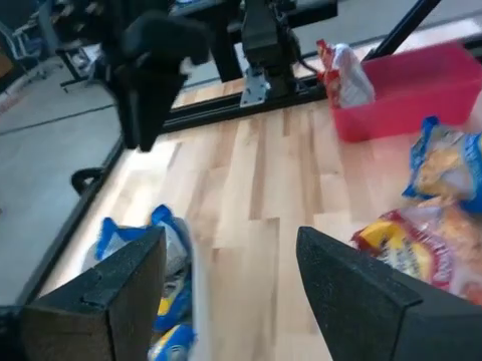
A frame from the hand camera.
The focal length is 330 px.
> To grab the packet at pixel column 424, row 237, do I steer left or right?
right
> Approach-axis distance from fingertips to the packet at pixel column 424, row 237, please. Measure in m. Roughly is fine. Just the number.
0.18
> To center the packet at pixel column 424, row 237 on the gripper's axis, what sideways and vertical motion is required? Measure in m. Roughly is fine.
0.20 right, 0.10 down
